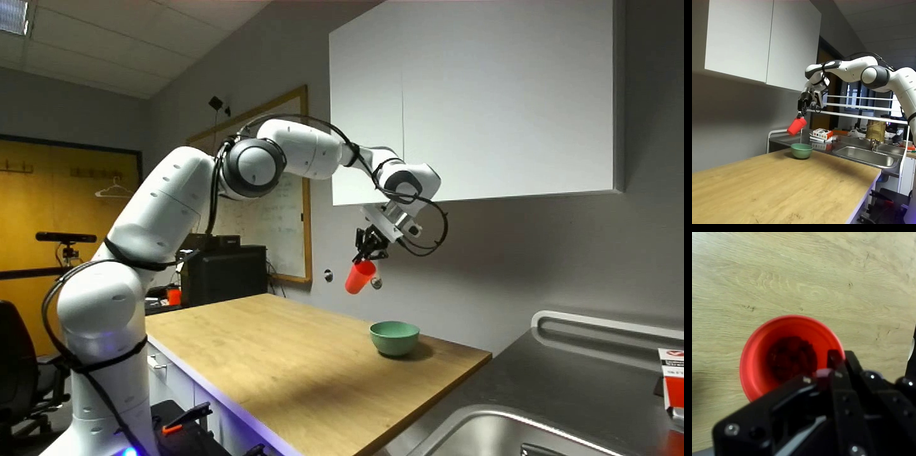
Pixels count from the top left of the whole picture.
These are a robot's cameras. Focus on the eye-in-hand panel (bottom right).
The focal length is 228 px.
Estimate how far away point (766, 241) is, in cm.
41.3
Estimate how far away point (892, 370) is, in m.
0.89
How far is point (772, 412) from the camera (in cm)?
9.7
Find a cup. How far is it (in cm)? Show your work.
Position in the image: (755, 362)
Endpoints: (739, 369), (831, 331)
Span in pixels = sqrt((831 - 739)^2 + (369 - 331)^2) = 100 px
Actual span ≈ 7.5 cm
Depth = focal length * actual span / span in pixels = 228 * 7.5 / 100 = 17.1 cm
